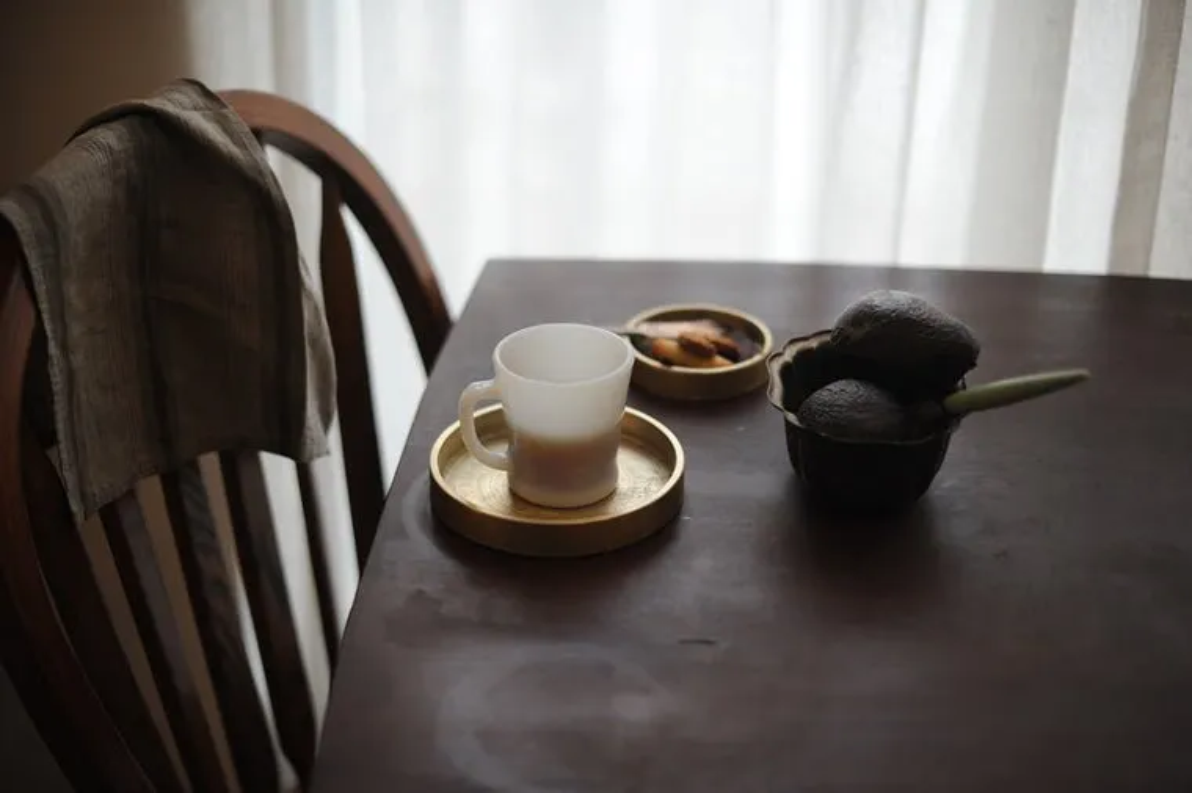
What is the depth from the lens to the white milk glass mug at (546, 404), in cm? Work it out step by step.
Edges: (555, 322), (555, 509)
Real size parallel to the image plane ≈ 11.6 cm
Apparent size = 509 - 322 = 187 px
Focal length ≈ 1420 px
Depth = focal length * real size / apparent size = 1420 * 11.6 / 187 = 88.1 cm
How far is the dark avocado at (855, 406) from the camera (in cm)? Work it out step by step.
Edges: (798, 416), (915, 425)
Real size parallel to the image plane ≈ 7.2 cm
Apparent size = sqrt((915 - 798)^2 + (425 - 416)^2) = 117 px
Depth = focal length * real size / apparent size = 1420 * 7.2 / 117 = 87.4 cm
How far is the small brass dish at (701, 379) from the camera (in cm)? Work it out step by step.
Edges: (634, 351), (774, 350)
Real size parallel to the image plane ≈ 10.2 cm
Apparent size = sqrt((774 - 634)^2 + (351 - 350)^2) = 140 px
Depth = focal length * real size / apparent size = 1420 * 10.2 / 140 = 103.5 cm
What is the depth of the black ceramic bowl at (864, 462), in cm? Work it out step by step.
Edges: (769, 357), (938, 473)
Real size parallel to the image plane ≈ 12.6 cm
Apparent size = sqrt((938 - 769)^2 + (473 - 357)^2) = 205 px
Depth = focal length * real size / apparent size = 1420 * 12.6 / 205 = 87.3 cm
